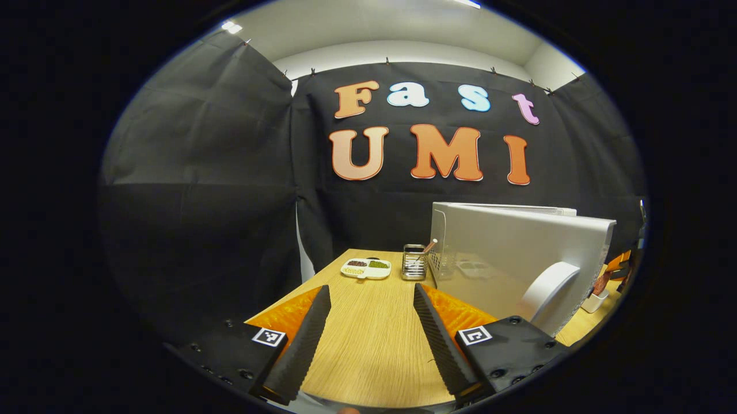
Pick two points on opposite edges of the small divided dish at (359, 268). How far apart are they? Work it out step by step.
Real size ≈ 16.3 cm
Edge pixels: (341, 267), (390, 270)
Size in the image = √((390 − 341)² + (270 − 267)²) = 49 px
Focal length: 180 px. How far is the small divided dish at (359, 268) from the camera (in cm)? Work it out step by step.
Distance from the camera = focal length × real size / size in the image = 180 × 16.3 / 49 = 59.9 cm
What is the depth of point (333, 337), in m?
0.247
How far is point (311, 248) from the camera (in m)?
1.054
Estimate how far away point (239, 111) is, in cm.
55.7
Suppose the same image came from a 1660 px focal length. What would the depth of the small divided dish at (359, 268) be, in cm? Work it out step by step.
Distance from the camera = focal length × real size / size in the image = 1660 × 16.3 / 49 = 552.2 cm
